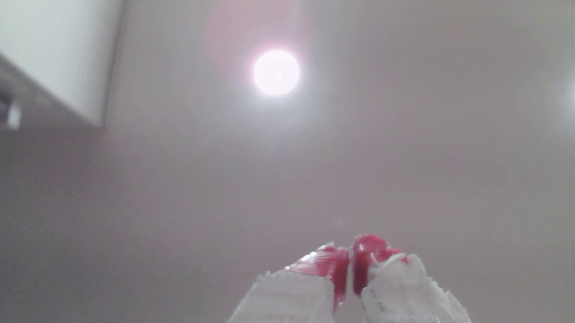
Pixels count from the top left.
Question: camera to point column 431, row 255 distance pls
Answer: Around 30.3 in.

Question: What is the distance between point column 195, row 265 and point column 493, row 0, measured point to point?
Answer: Around 28.6 in.

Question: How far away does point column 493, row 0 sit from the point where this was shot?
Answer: Around 32.7 in.

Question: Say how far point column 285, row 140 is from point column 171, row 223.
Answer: Around 9.4 in.

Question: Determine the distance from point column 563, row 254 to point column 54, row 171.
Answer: Around 37.4 in.

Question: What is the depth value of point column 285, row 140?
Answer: Around 32.1 in.

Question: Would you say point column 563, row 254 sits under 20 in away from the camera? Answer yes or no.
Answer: No.

